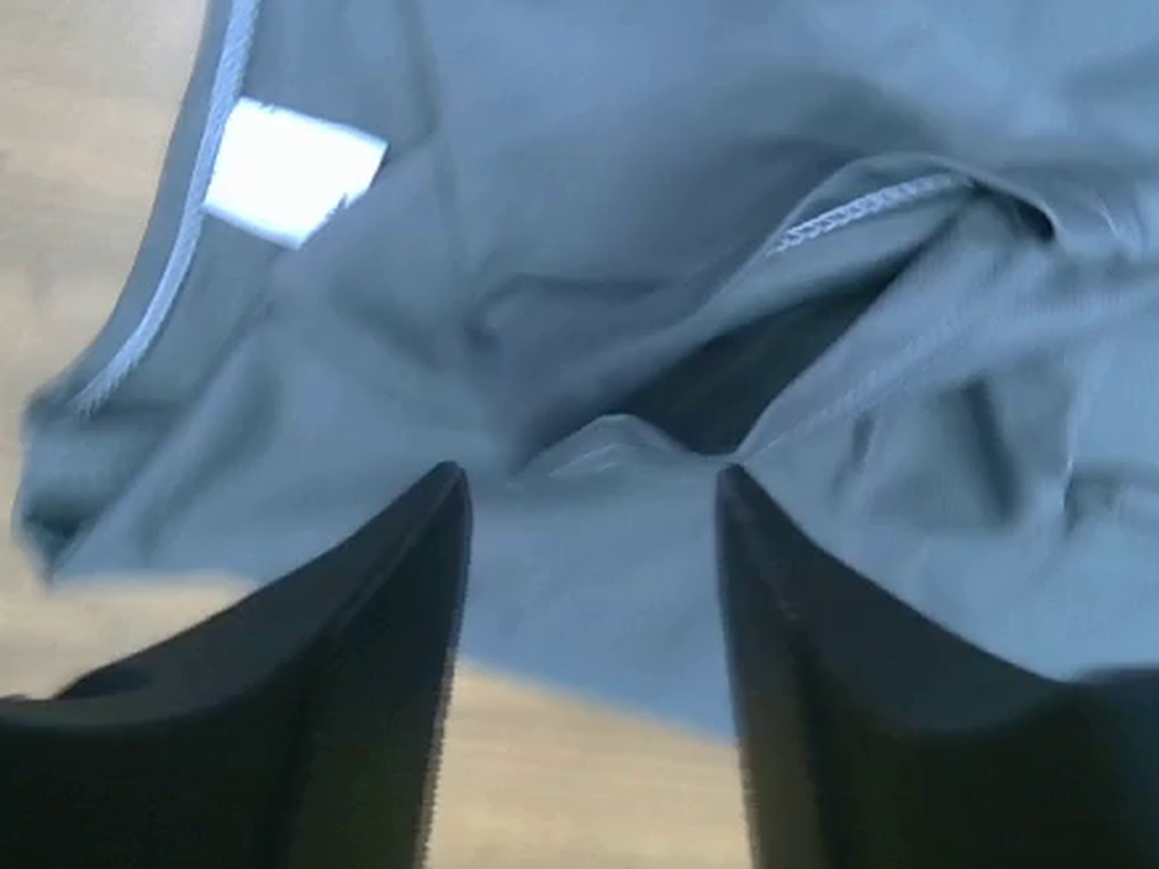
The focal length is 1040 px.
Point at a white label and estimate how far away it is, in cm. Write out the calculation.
Pixel: (289, 170)
Opposite edges: (220, 152), (352, 200)
Size in pixels = √((352 − 220)² + (200 − 152)²) = 140 px
True size ≈ 2.9 cm
Depth = focal length × true size / size in pixels = 1040 × 2.9 / 140 = 21.5 cm
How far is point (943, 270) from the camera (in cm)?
22.0
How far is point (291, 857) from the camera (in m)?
0.070
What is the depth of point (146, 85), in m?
0.211
